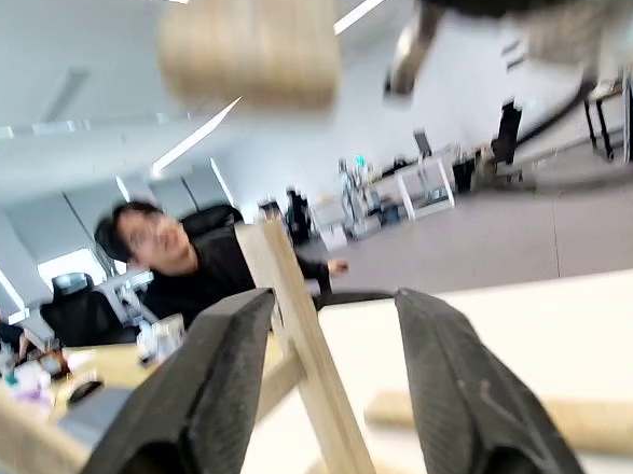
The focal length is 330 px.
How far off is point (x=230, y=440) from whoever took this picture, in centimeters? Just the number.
6.5
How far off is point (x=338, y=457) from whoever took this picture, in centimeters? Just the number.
22.7
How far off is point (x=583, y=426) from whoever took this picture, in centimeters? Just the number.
20.8
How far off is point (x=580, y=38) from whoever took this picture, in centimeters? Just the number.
15.1
